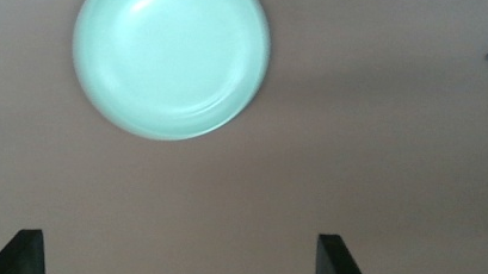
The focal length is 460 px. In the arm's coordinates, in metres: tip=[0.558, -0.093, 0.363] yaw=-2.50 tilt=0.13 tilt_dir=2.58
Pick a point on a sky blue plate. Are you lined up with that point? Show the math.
Sky blue plate: at (173, 36)
Where the gripper would land: (186, 73)
Error right in the image: about -0.012 m
Error up in the image: about 0.042 m
Image right, in the arm's axes = (cos(yaw), sin(yaw)) = (cos(-2.50), sin(-2.50)) = (-0.801, -0.598)
Image up, in the arm's axes = (-sin(yaw), cos(yaw)) = (0.598, -0.801)
Move = error right * image right + error up * image up = -0.012 * (-0.801, -0.598) + 0.042 * (0.598, -0.801) = (0.035, -0.026) m
Goal = tip + move = (0.558, -0.093) + (0.035, -0.026) = (0.593, -0.119) m
Length of the move = sqrt(0.035^2 + (-0.026)^2) = 0.044 m
Lined up (within 0.02 m)? 0.044 >= 0.02, so no
